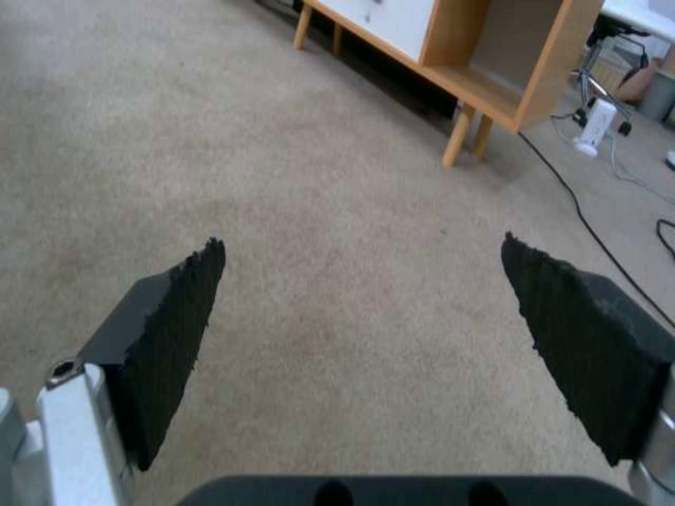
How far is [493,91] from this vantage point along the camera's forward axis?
943 mm

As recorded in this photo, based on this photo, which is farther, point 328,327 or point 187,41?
point 187,41

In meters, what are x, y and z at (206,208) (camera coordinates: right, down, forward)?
(-0.220, -0.053, 0.572)

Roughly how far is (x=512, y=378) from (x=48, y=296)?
61.5cm

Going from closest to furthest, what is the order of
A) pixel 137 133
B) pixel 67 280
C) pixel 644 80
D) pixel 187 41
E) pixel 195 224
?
pixel 67 280
pixel 195 224
pixel 137 133
pixel 187 41
pixel 644 80

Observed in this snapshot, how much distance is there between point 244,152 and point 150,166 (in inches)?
7.18

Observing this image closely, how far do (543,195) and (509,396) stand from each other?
0.690 meters

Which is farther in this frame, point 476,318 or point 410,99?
point 410,99

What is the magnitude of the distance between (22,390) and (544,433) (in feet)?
1.975

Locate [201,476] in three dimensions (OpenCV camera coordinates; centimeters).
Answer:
(-13.0, 16.1, 32.4)

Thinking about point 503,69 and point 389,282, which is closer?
point 389,282

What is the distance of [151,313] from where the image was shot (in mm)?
79

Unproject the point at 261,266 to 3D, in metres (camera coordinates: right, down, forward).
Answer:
(-0.116, 0.018, 0.520)

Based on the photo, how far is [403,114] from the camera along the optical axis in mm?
1121

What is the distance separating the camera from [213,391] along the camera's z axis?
37.9cm

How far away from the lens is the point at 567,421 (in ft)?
1.585

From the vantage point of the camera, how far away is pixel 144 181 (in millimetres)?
573

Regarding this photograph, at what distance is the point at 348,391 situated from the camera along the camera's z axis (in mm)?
422

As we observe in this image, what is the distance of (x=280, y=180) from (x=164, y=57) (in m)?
0.508

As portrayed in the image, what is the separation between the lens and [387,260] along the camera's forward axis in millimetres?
611

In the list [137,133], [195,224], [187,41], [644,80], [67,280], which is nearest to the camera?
[67,280]

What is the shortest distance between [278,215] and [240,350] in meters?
0.235

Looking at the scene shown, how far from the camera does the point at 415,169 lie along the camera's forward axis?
88.1 centimetres
